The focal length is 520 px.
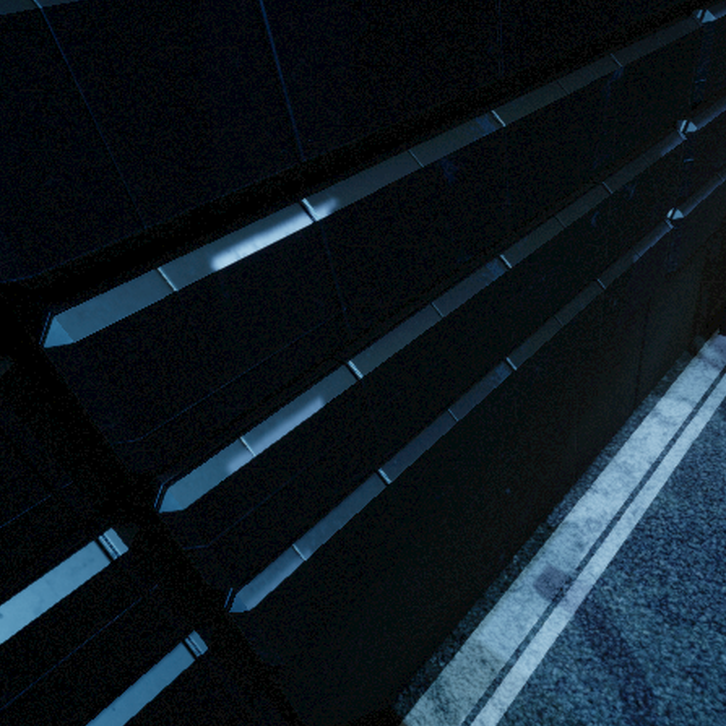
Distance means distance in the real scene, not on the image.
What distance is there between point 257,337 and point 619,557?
5408mm

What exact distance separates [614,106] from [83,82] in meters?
3.80

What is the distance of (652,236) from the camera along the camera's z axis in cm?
549

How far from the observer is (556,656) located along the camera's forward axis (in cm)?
514

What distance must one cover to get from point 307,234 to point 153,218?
0.71m

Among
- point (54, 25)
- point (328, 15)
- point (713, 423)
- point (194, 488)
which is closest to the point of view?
point (54, 25)

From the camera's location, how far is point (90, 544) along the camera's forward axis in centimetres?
230

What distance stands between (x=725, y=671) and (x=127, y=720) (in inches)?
205

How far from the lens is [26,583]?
220cm

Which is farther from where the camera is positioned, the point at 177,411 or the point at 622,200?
the point at 622,200

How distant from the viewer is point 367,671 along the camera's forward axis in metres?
4.55

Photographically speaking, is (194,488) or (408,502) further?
(408,502)

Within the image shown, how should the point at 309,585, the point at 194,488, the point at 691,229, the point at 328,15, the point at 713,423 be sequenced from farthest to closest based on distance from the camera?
the point at 713,423, the point at 691,229, the point at 309,585, the point at 194,488, the point at 328,15

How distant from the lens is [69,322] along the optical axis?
1964mm

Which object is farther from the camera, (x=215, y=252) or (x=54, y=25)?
(x=215, y=252)

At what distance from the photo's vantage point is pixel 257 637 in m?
3.16

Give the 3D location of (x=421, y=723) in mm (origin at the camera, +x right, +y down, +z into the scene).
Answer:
(575, 3535, 4935)

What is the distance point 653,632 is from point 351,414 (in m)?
4.43

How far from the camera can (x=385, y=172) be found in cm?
274

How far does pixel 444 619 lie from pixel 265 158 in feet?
15.9

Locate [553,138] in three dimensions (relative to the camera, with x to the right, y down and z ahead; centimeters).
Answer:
(132, -154, 359)

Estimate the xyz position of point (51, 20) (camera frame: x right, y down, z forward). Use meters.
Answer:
(-0.93, -1.02, 1.64)

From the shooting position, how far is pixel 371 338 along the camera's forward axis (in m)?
3.19
